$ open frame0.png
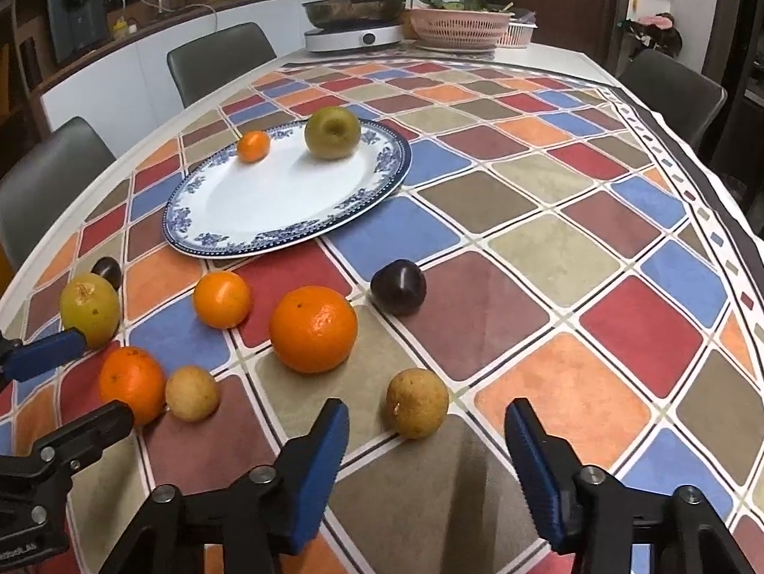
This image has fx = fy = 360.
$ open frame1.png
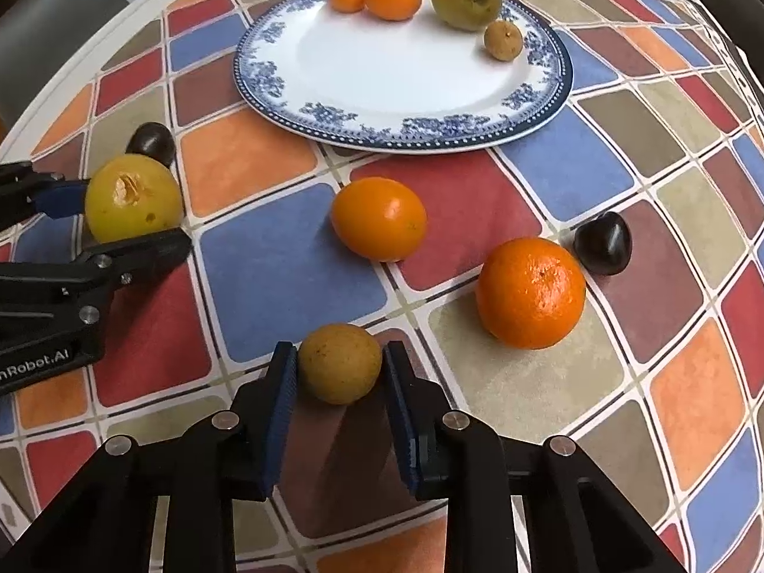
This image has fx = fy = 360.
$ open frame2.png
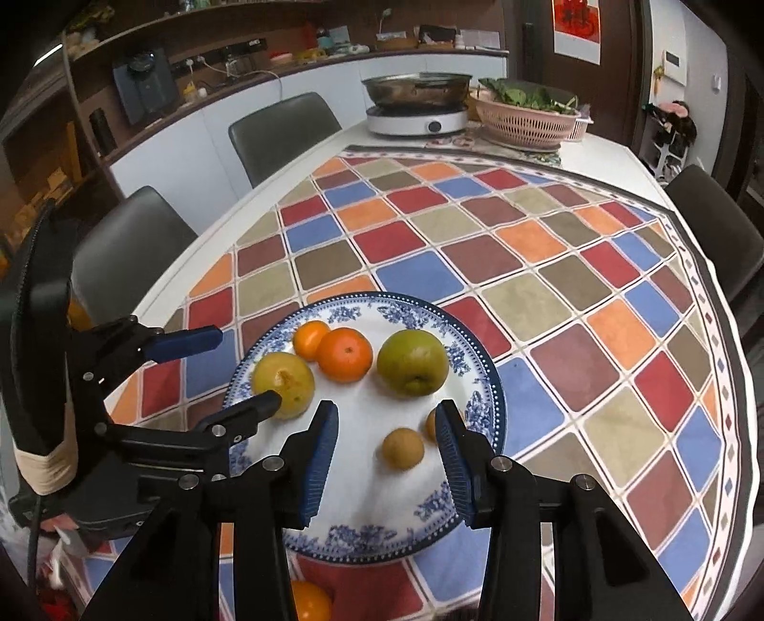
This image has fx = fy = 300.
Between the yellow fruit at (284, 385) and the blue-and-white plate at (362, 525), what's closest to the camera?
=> the blue-and-white plate
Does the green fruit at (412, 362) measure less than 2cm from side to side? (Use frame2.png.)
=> no
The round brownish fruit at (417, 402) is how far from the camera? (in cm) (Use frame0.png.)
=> approx. 13cm
